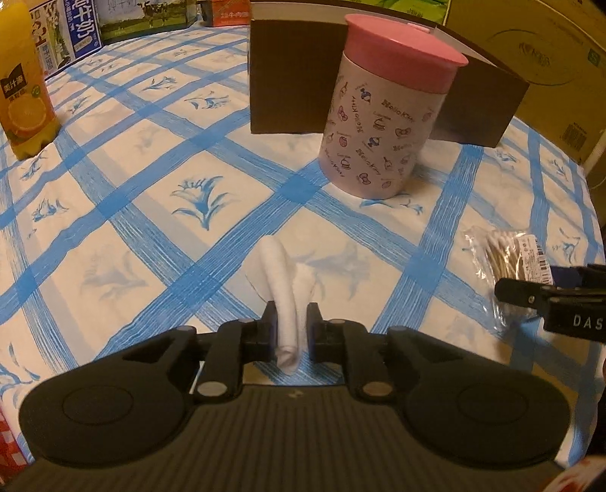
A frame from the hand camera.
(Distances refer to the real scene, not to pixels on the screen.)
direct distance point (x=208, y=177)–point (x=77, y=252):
12.5 cm
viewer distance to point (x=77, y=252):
16.9 cm
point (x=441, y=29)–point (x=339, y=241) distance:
45.4 cm
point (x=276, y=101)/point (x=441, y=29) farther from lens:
point (x=441, y=29)
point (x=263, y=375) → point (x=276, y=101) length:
21.8 cm
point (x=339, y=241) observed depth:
19.6 cm
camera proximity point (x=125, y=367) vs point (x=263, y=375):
point (x=125, y=367)
